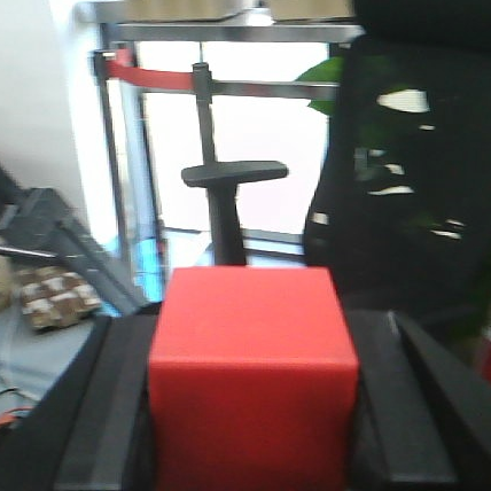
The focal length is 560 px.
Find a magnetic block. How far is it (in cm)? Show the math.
Location: (255, 361)
Edge pixels: (149, 379), (356, 379)
Span in pixels = 356 - 149 = 207 px
Actual span ~ 2.9 cm
Depth = focal length * actual span / span in pixels = 560 * 2.9 / 207 = 7.8 cm
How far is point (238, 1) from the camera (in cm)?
159.3
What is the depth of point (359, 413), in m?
0.079
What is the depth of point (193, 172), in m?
1.178
